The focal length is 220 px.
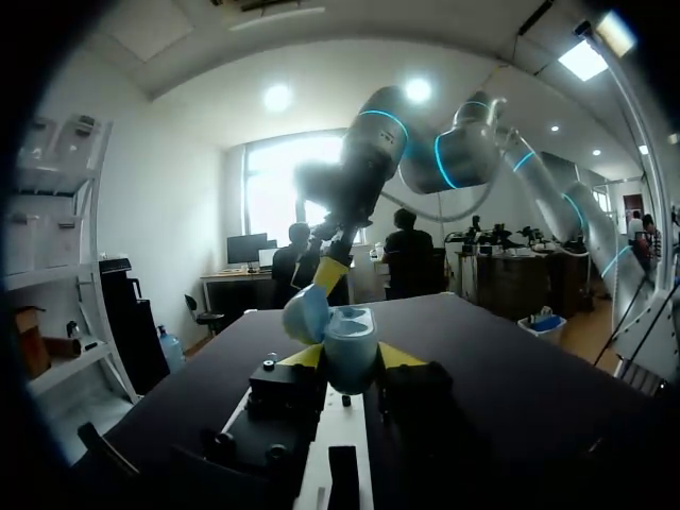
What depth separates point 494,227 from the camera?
1628 millimetres

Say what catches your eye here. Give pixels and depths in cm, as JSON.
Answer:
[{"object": "case", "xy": [350, 358], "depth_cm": 9.8}]

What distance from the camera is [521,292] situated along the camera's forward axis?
4.137ft

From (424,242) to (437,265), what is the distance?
0.860ft

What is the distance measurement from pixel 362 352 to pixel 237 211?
10.050ft

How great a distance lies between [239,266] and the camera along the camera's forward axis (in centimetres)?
248.7

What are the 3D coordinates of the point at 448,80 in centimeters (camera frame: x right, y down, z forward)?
(99.3, -180.3, 153.3)

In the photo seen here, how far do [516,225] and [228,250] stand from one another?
386.4 centimetres

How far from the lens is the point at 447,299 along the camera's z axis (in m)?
0.62

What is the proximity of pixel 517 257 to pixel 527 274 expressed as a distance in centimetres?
14.7

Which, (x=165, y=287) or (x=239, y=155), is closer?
(x=165, y=287)

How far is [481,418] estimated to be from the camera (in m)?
0.16

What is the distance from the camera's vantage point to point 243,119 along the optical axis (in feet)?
6.67

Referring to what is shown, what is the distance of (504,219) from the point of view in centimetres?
252.1

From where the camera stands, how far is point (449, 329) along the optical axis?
0.41 m

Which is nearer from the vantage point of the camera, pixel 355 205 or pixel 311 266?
pixel 355 205

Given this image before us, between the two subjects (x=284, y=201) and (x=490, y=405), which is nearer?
(x=490, y=405)

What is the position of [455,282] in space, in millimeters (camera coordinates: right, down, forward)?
(1305, 276, 2551)
